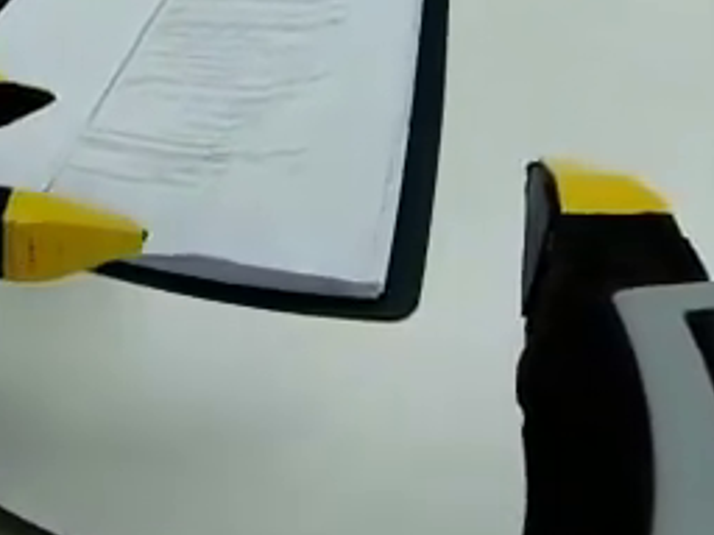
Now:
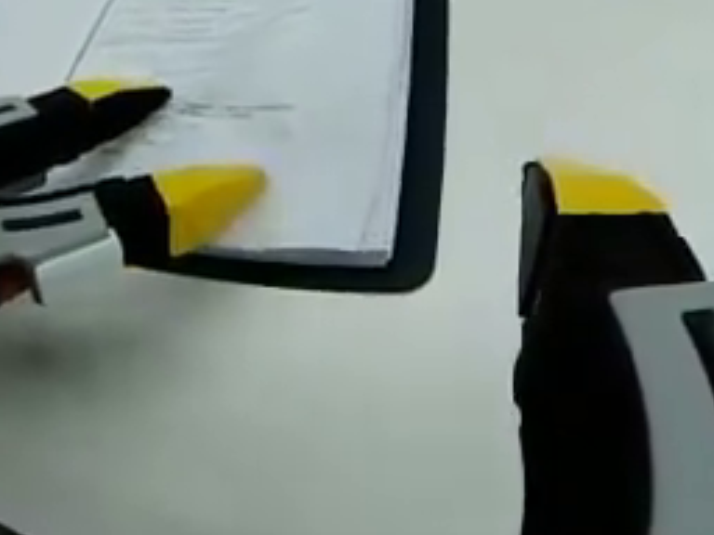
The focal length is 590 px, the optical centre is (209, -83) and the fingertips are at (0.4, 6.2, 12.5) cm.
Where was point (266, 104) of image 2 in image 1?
[277, 150]
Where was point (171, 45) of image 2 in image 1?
[193, 89]
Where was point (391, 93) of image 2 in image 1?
[392, 145]
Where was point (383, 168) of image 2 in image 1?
[381, 210]
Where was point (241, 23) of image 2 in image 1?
[257, 76]
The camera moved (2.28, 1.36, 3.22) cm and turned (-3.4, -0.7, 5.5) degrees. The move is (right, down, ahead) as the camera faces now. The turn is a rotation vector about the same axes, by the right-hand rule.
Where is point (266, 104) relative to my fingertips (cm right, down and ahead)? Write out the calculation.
Same point in image 1: (277, 150)
Lens distortion: too large to triangulate
Estimated depth ~ 24.3 cm
Right of the camera ~ 2.4 cm
Down from the camera ~ 8.0 cm
From the fingertips = (right, down, depth) - fingertips = (2.4, 8.0, 24.3) - (0.4, 6.2, 12.5) = (2.0, 1.8, 11.8) cm
Would the fingertips close on that exact spot? no
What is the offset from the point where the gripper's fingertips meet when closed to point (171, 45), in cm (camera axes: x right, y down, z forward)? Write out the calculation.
Same point in image 1: (193, 89)
Lens distortion: small
Without the rotation = (193, 89) rotated by (3.4, 0.7, -5.5) degrees = (215, 52)
Parallax in x = 215 - 171 = 44 px
Pixels from centre = 215 - 209 = 6 px
Depth = (focal length * move right - pixels from centre * move ahead) / parallax = (590 * 2.28 - 6 * 3.22) / 44 = (1345.2 - 19.32) / 44 = 1325.88 / 44 = 30.1 cm
Right of the camera ~ -2.0 cm
Down from the camera ~ 6.7 cm
From the fingertips = (right, down, depth) - fingertips = (-2.0, 6.7, 30.1) - (0.4, 6.2, 12.5) = (-2.4, 0.5, 17.6) cm
Would the fingertips close on that exact spot? no
